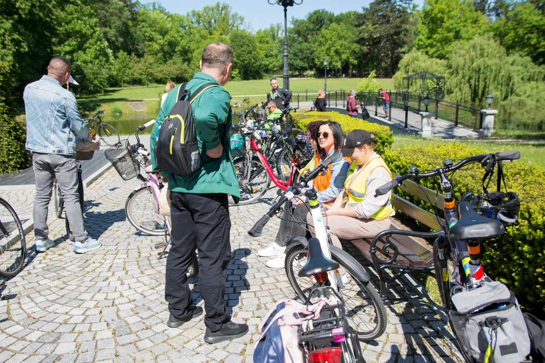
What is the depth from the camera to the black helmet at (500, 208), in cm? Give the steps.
Edges: (478, 207), (519, 207)
Physical span across the line of sight ≈ 26.5 cm
Span in the image = 519 - 478 = 41 px
Focal length ≈ 400 px
Depth = focal length × physical span / span in the image = 400 × 26.5 / 41 = 258.5 cm
